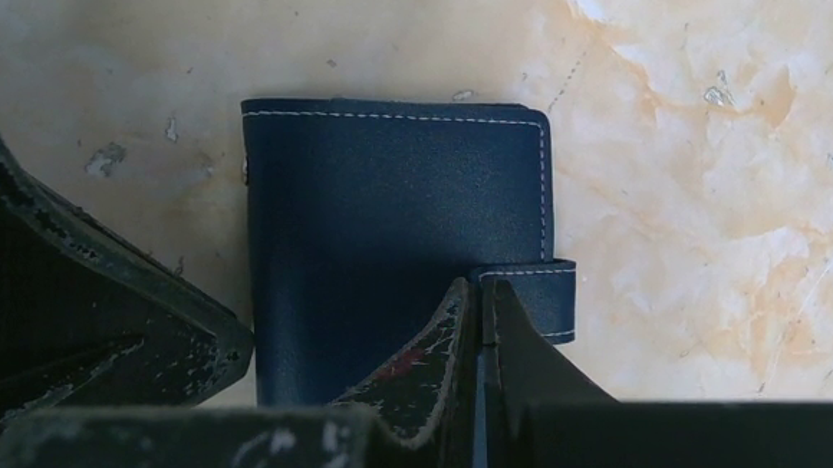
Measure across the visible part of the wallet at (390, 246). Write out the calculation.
True size ≈ 7.4 cm
Opposite edges: (251, 253), (552, 238)
Apparent size = √((552 - 251)² + (253 - 238)²) = 301 px
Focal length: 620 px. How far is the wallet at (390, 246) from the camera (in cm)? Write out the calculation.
Distance from the camera = focal length × true size / apparent size = 620 × 7.4 / 301 = 15.2 cm
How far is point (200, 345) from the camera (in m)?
0.122
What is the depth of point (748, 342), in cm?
21.0
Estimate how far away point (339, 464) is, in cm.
3.3
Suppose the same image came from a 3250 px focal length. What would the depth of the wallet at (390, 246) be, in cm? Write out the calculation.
Distance from the camera = focal length × true size / apparent size = 3250 × 7.4 / 301 = 79.9 cm
